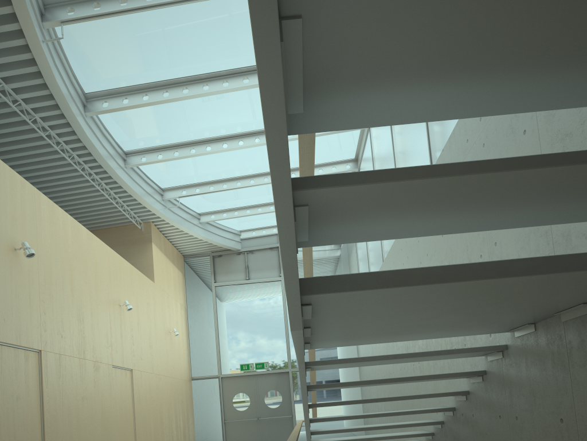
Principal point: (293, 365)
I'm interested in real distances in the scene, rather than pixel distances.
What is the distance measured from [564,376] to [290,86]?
2466 millimetres

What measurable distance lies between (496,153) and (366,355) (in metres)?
8.29

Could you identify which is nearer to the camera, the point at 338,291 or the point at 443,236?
the point at 338,291

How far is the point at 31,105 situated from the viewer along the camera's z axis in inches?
254

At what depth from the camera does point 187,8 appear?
19.3ft

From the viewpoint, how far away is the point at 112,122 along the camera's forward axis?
790 centimetres

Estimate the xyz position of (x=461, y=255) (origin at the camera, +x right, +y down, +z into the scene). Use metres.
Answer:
(1.54, -1.02, 4.46)

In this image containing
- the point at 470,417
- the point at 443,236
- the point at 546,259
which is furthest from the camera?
the point at 443,236

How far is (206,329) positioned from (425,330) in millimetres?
11281

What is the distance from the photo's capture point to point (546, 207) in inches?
63.3

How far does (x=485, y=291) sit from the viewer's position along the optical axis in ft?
6.64

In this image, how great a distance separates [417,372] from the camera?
21.6 feet

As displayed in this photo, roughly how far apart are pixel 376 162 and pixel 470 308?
6907 millimetres

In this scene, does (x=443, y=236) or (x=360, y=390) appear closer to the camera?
(x=443, y=236)

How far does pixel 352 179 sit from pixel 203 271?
13.1 metres

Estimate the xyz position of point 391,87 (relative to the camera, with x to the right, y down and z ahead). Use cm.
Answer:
(24, -67, 117)

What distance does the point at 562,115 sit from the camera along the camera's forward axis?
8.71 feet

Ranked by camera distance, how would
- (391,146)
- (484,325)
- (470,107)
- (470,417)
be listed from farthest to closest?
(391,146)
(470,417)
(484,325)
(470,107)

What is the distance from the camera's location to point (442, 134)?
4792 millimetres

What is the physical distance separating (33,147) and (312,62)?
26.5ft

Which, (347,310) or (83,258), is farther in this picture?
(83,258)

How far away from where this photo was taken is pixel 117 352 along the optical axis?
8.37m

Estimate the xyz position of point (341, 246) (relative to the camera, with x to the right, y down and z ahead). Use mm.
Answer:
(1367, -3435, 13908)
